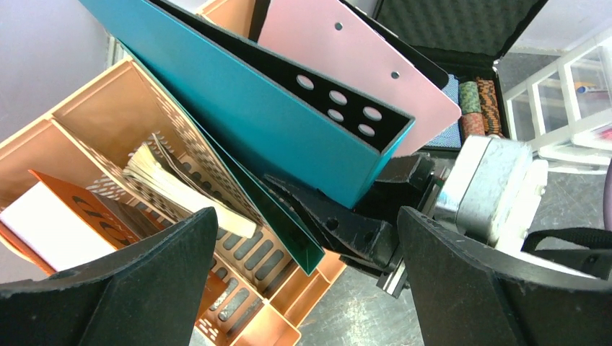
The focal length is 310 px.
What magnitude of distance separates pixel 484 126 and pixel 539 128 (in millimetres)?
94

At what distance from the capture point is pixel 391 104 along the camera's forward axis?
324mm

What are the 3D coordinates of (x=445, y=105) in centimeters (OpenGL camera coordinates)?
(12.9, 6.5, -29.7)

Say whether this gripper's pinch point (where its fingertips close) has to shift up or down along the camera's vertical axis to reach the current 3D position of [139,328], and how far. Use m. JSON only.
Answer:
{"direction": "down", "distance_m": 0.022}

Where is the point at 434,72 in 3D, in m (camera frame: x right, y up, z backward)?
(0.119, 0.098, -0.298)

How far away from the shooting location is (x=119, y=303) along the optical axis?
72mm

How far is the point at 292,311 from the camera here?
45.9cm

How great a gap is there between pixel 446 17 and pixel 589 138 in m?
0.321

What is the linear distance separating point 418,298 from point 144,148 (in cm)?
30.2

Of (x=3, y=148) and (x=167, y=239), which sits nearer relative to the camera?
(x=167, y=239)

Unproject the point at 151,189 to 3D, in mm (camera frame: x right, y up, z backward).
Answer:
(-158, -15, -308)

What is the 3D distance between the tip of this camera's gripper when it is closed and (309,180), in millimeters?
50

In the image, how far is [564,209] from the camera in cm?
64.4

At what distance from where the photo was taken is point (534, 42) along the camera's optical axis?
74.5 centimetres

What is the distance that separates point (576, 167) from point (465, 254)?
0.767 meters

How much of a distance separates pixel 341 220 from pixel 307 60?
222 millimetres

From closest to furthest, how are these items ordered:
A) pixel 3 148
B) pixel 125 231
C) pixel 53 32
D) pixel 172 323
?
1. pixel 172 323
2. pixel 3 148
3. pixel 125 231
4. pixel 53 32

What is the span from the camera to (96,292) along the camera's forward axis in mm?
65

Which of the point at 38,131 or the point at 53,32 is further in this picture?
the point at 53,32

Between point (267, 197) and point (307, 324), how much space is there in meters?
0.342

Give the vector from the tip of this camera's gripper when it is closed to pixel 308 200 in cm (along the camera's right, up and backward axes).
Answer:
(0.0, 0.1, -5.4)

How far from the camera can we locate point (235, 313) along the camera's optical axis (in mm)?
469

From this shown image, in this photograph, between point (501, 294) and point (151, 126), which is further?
point (151, 126)

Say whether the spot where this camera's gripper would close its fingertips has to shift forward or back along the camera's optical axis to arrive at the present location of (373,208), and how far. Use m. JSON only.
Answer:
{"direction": "forward", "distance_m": 0.056}

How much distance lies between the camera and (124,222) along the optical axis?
0.311m

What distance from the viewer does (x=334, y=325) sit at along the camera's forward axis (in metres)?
0.507

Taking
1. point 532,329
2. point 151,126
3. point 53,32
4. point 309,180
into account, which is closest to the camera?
point 532,329
